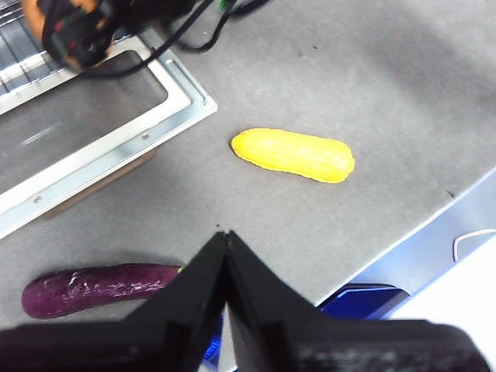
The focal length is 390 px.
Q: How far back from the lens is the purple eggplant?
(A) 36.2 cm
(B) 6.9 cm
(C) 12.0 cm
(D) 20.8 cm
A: A
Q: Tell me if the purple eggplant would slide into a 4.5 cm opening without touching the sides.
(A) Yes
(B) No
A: A
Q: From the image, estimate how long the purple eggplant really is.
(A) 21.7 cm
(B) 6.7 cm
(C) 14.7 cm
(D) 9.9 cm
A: C
